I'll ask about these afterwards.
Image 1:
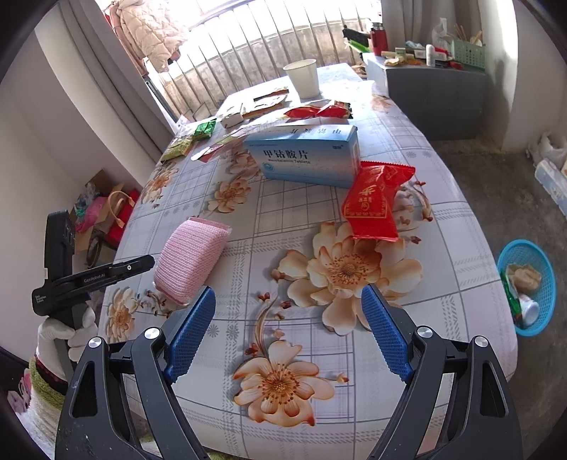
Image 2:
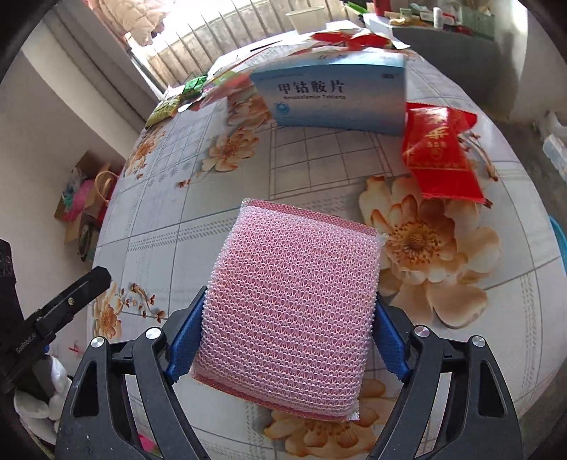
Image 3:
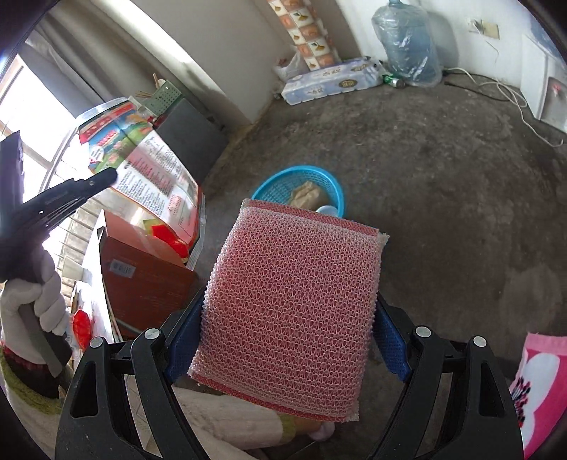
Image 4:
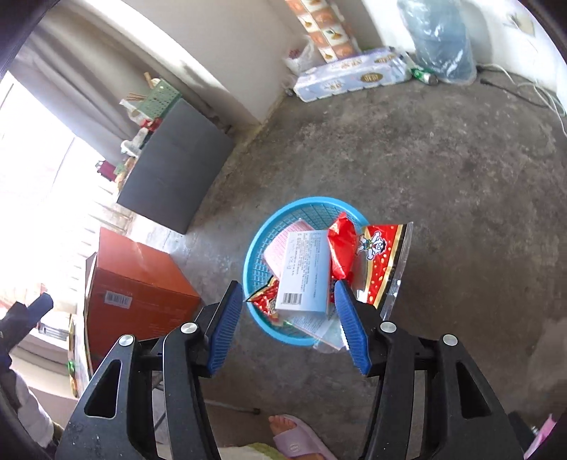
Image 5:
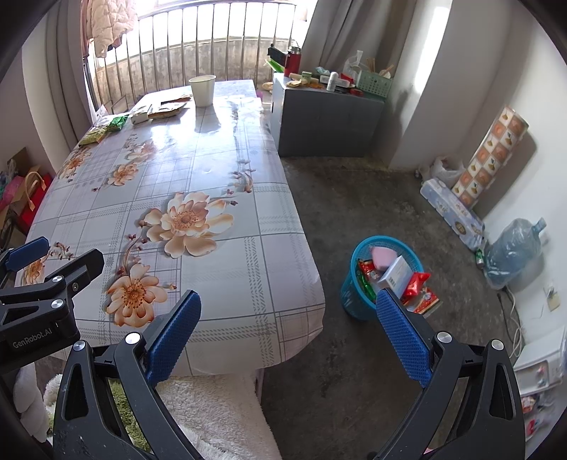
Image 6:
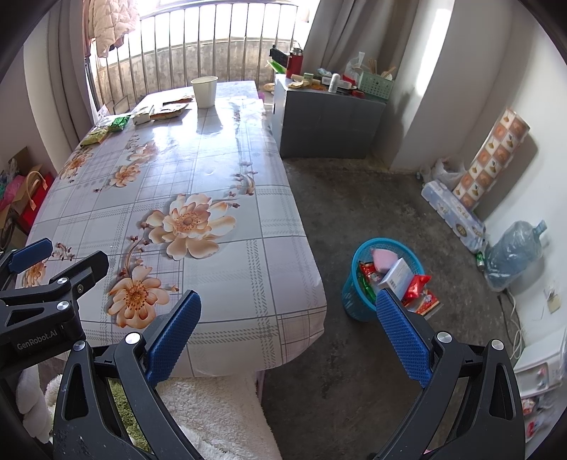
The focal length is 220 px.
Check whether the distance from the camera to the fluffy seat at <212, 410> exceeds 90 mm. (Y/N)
Y
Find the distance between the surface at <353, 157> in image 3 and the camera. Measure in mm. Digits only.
713
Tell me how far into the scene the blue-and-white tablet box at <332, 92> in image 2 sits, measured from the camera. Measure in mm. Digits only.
147
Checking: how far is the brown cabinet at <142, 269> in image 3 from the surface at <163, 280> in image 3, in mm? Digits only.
104
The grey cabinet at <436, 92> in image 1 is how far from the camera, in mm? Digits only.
629
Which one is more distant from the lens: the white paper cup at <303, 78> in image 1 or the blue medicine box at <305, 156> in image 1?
white paper cup
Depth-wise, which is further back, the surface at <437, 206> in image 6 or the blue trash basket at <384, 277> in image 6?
surface at <437, 206> in image 6
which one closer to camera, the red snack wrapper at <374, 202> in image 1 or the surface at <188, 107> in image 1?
red snack wrapper at <374, 202> in image 1
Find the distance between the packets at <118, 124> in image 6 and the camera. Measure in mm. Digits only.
414
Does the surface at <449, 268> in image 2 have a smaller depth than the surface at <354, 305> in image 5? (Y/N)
Y
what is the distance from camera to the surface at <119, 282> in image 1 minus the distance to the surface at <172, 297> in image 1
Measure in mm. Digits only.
75
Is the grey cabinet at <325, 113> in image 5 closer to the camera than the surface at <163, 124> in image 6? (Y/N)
N
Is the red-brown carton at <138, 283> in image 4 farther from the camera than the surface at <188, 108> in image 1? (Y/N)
N
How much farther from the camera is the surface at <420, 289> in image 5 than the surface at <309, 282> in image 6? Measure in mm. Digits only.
272
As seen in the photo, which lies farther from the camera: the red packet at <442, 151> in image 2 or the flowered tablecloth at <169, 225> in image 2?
flowered tablecloth
